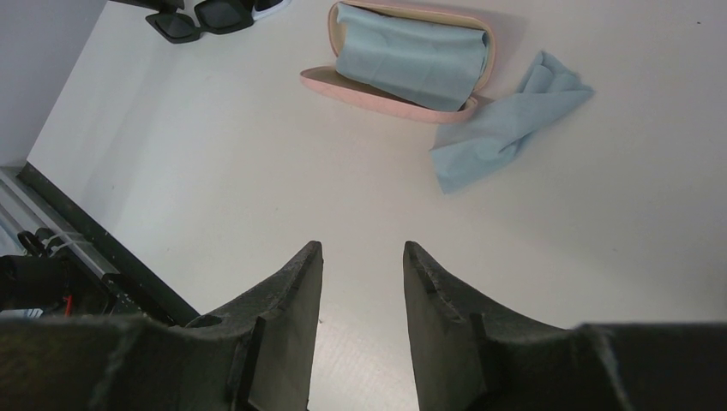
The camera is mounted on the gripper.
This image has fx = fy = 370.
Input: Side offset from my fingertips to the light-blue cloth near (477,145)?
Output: Around 8.7 cm to the right.
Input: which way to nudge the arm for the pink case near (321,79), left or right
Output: Looks like left.
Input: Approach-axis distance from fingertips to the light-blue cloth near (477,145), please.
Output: 13.0 cm or so.
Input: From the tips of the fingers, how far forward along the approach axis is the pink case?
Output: Still 21.0 cm.
